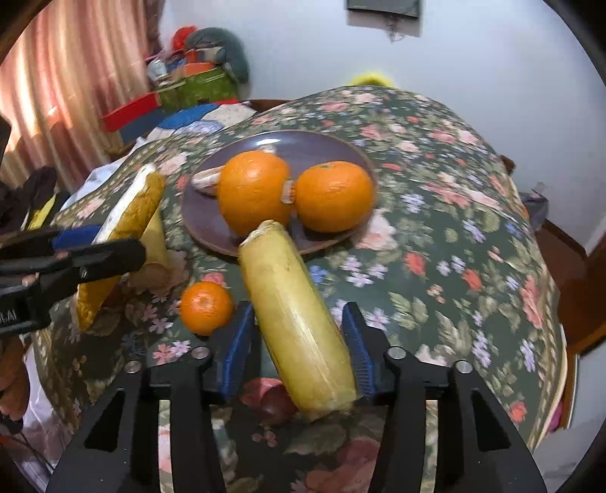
Operator: distance the point at (488, 214) and the point at (242, 65)
Use mm. Digits only.
Robot: 1696
Operator: From this vantage point, how far off is the point at (242, 65), in mm? Digits only.
Robot: 1199
Operator: what is distance between the point at (363, 446) and the point at (328, 56)
Use mm. Digits only.
Robot: 1600
Operator: At what distance from the camera does the point at (361, 82) appear, in mm? Digits only.
Robot: 1083
Operator: What's the distance to the point at (292, 171) from the camera position, in mm? Digits only.
Robot: 244
Operator: What depth does the camera see the point at (363, 446) at, in mm? Digits only.
Robot: 87
Operator: The point at (328, 56) — depth, in mm? Digits only.
Robot: 1039
